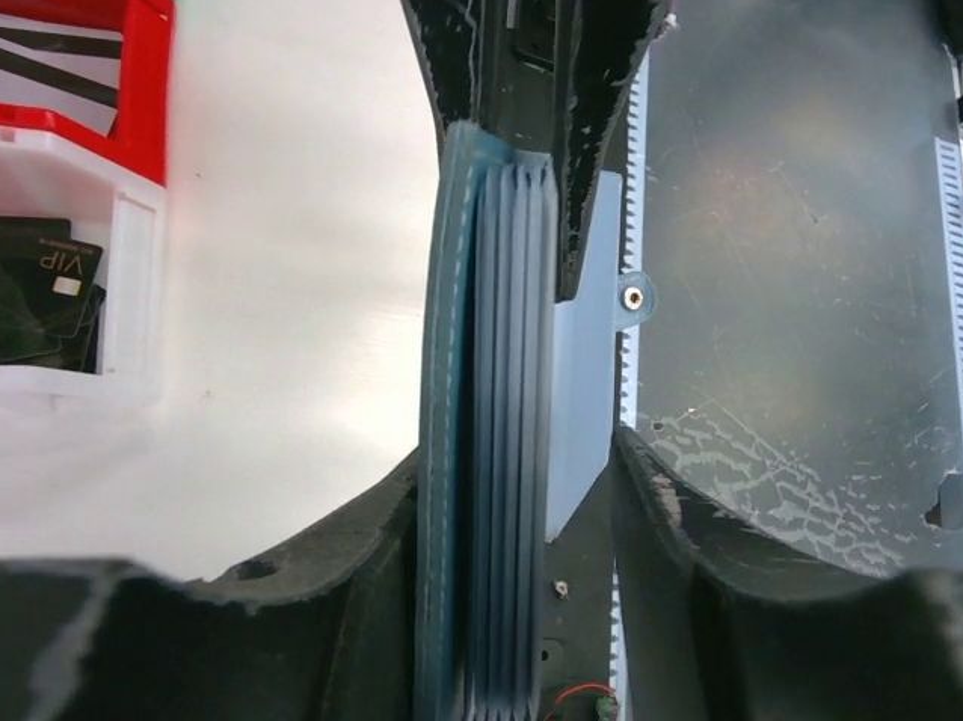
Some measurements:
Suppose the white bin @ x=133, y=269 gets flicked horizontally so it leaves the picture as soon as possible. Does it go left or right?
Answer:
left
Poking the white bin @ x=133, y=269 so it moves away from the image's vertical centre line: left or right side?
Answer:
right
